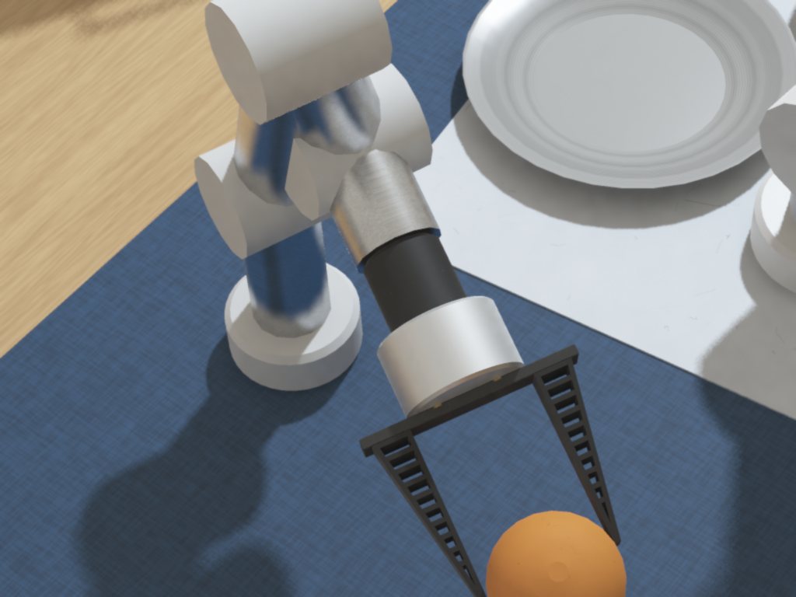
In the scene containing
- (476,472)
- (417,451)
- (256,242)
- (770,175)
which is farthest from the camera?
(770,175)

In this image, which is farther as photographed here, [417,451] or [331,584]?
[331,584]

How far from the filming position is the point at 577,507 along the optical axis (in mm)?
1159

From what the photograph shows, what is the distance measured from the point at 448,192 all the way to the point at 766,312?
0.228m

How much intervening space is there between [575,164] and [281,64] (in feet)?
1.353

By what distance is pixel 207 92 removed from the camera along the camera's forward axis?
2274mm

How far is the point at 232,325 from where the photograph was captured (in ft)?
3.975

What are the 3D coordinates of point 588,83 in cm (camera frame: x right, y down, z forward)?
(13.3, -15.0, 136.6)

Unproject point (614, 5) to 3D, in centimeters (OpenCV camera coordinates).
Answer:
(15.6, -21.1, 140.9)

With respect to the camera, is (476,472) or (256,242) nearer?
(256,242)

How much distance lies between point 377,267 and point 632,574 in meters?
0.255

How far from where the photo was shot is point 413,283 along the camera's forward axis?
3.308 ft

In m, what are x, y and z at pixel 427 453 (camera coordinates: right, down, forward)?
(0.018, 0.094, 1.188)

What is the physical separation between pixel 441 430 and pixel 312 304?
4.37 inches

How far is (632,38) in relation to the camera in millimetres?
1391

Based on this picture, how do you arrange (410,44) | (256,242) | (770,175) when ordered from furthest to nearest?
(410,44)
(770,175)
(256,242)

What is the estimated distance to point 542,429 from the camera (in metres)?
1.195

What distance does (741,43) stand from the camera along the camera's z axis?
137.5cm

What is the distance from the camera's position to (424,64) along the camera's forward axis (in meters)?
1.392

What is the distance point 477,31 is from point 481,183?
0.413 ft

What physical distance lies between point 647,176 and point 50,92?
1.157m

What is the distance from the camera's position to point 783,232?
4.052ft
